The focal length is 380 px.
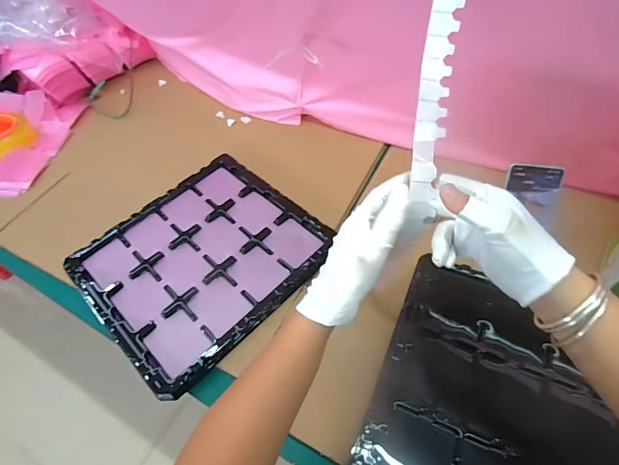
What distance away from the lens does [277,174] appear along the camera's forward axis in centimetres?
80.0

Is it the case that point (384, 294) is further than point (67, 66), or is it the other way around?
point (67, 66)

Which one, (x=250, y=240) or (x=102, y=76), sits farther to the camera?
(x=102, y=76)

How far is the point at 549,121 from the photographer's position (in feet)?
2.206

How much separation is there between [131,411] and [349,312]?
141.3 centimetres

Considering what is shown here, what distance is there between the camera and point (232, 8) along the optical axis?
0.770 metres

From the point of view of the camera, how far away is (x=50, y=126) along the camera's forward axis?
0.935 meters

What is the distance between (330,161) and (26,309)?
1.159 m

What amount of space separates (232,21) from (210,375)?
27.26 inches

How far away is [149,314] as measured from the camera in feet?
2.026

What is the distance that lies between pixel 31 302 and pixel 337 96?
1.214 metres

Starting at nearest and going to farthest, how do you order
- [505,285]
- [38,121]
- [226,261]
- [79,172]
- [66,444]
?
[505,285]
[226,261]
[79,172]
[38,121]
[66,444]

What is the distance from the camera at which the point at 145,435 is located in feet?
4.709

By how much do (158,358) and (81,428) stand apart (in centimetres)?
106.9

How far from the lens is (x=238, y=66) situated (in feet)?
2.804

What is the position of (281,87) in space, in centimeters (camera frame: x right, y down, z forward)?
(-6.3, -31.9, 83.4)

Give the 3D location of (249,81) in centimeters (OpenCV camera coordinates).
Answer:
(-13.8, -34.3, 86.4)

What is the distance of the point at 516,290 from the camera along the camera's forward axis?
0.336 m

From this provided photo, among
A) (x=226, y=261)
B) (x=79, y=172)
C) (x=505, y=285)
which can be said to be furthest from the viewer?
(x=79, y=172)

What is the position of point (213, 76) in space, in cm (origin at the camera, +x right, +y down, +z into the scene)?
(-23.0, -37.4, 90.6)

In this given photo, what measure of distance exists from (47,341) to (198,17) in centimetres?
116.6

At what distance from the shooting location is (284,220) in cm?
70.9

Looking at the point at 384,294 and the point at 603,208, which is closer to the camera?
the point at 384,294
